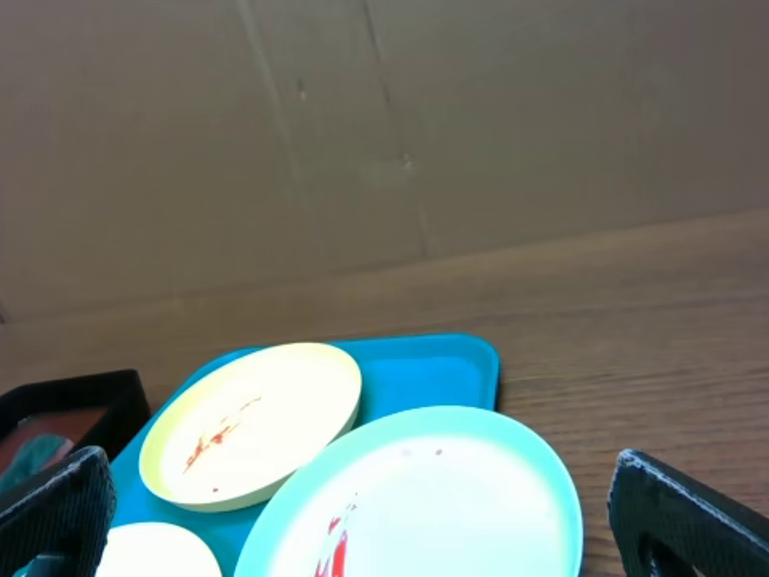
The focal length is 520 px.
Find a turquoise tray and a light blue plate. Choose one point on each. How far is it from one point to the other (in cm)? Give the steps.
Turquoise tray: at (430, 369), depth ≈ 42.9 cm
Light blue plate: at (436, 496), depth ≈ 30.9 cm
Offset in the image plane ≈ 5.8 cm
Depth offset = 42.9 - 30.9 = 12.0 cm
Total distance = √(offset in the image plane² + depth offset²) = √(5.8² + 12.0²) = 13.3 cm
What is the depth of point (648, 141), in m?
0.537
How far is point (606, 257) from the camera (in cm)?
51.5
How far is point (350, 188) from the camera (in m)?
0.655
